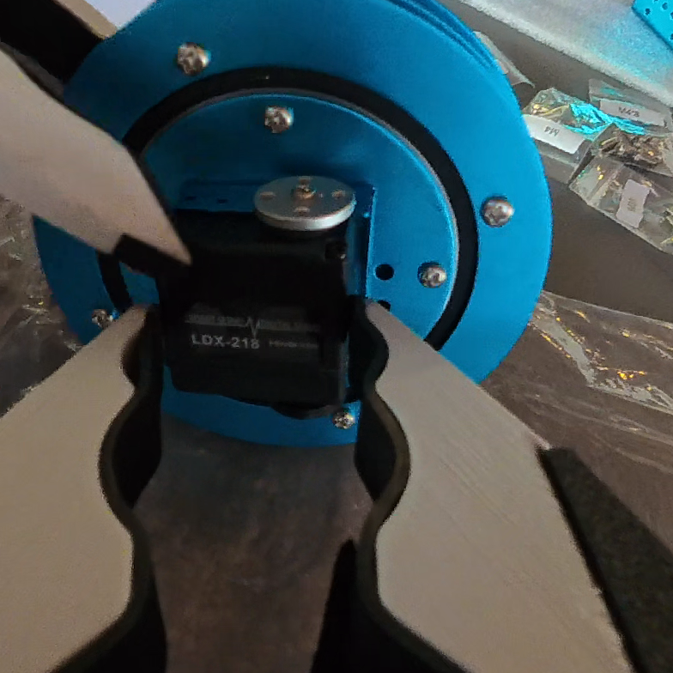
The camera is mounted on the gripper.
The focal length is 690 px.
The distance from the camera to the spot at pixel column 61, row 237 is 15.9 centimeters.
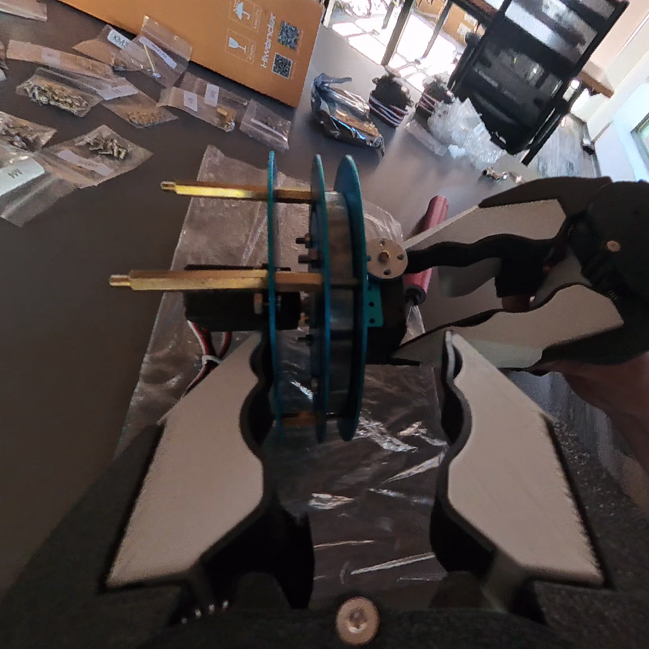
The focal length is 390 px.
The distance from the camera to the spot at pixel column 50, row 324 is 20.0 centimeters.
